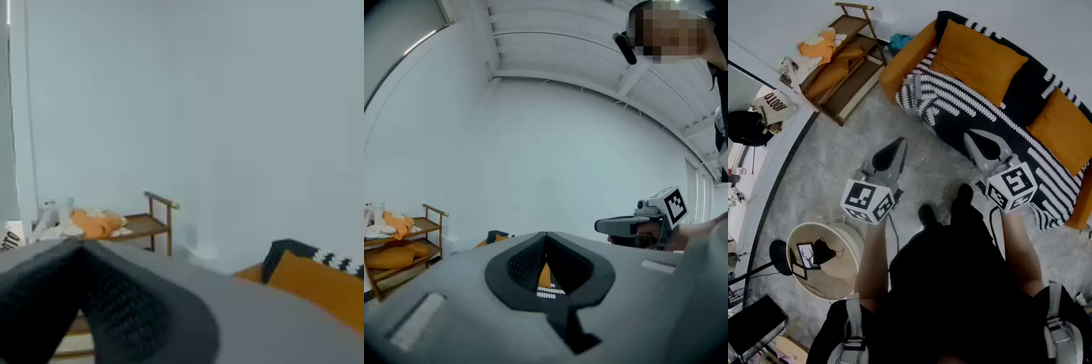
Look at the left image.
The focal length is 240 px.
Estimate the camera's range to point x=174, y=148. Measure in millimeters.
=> 1553 millimeters
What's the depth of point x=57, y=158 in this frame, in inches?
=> 47.3 inches
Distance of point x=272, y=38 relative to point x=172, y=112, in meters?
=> 0.738 meters
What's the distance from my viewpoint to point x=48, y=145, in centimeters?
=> 116.2 centimeters
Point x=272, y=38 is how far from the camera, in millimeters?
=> 968 millimeters
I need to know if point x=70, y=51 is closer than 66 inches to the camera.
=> yes
